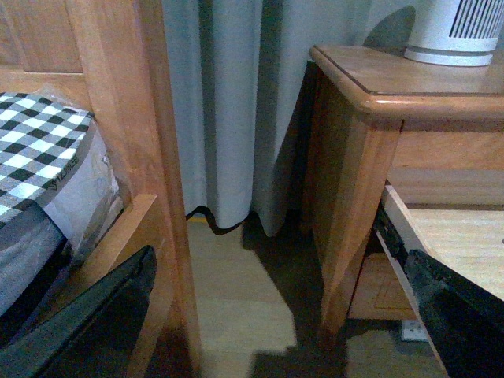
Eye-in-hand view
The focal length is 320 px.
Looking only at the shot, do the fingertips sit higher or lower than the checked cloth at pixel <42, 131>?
In the shot, the fingertips appear lower than the checked cloth at pixel <42, 131>.
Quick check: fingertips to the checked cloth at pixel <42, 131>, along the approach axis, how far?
That'd be 6.4 in.
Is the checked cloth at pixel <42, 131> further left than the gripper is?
Yes.
